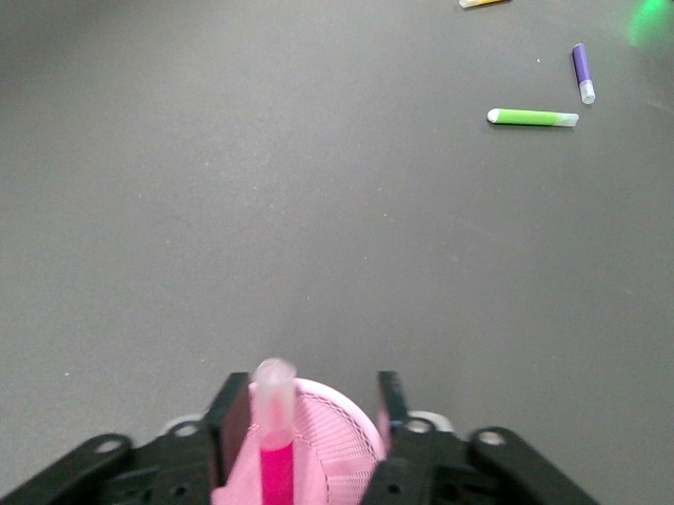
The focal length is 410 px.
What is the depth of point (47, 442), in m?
0.218
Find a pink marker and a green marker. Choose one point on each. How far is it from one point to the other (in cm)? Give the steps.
Pink marker: at (275, 376), depth ≈ 17.3 cm
Green marker: at (499, 116), depth ≈ 46.4 cm
Difference in the image plane ≈ 29.8 cm
Depth difference = 46.4 − 17.3 = 29.1 cm
Straight-line distance = √(difference in the image plane² + depth difference²) = √(29.8² + 29.1²) = 41.7 cm
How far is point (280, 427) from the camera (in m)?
0.173
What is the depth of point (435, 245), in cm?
35.7
